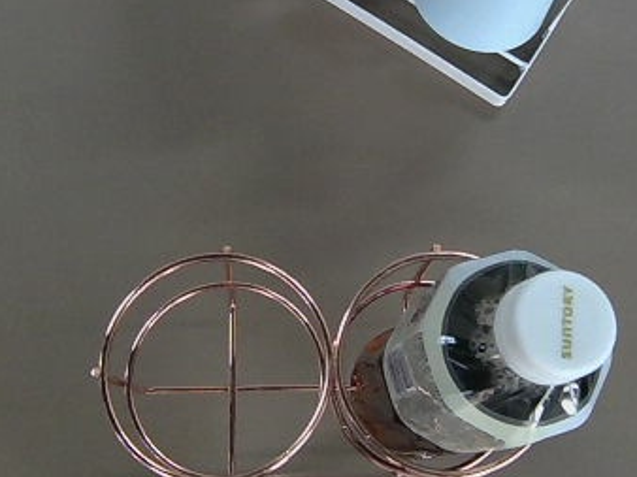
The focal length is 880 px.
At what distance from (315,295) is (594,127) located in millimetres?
200

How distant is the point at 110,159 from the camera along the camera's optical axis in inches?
20.18

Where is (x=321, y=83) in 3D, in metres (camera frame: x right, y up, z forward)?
(0.002, 0.093, 0.527)

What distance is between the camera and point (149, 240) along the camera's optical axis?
0.505 meters

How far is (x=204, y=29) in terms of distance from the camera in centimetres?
53.0

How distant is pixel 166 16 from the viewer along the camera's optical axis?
53.1 cm

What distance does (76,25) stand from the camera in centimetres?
52.7

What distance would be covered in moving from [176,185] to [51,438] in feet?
0.505

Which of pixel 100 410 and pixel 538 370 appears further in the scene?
pixel 100 410

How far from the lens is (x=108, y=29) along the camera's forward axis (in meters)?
0.527

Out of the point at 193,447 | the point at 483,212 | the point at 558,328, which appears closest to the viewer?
the point at 558,328

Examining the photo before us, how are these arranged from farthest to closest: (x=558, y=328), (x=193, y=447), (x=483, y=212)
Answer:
(x=483, y=212), (x=193, y=447), (x=558, y=328)

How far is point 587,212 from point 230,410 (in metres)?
0.238

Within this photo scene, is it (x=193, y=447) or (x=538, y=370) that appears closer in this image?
(x=538, y=370)

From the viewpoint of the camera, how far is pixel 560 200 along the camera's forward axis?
520 mm

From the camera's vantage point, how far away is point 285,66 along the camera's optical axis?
1.732ft

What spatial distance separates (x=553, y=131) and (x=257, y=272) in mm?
199

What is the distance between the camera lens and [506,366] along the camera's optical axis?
294 mm

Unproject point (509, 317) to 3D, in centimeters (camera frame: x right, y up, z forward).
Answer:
(6.3, -2.6, 28.6)

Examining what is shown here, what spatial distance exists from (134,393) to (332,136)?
185 millimetres

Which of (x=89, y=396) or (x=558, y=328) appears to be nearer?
(x=558, y=328)

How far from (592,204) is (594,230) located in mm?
16

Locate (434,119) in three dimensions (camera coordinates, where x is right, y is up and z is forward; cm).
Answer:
(7.0, 7.2, 52.6)
